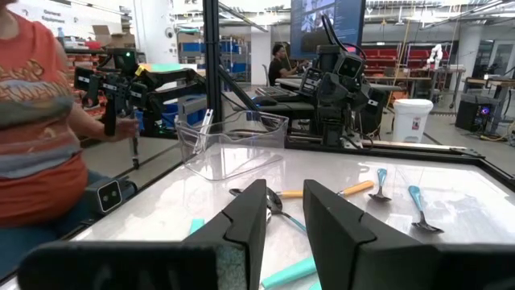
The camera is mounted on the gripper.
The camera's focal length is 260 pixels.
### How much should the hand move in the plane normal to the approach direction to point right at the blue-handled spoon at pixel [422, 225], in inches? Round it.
9 in to the right and 7 in down

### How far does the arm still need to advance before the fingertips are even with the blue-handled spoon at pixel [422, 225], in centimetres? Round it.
22 cm

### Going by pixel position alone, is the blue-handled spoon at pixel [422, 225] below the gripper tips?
yes

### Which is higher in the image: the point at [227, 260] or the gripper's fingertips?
the gripper's fingertips

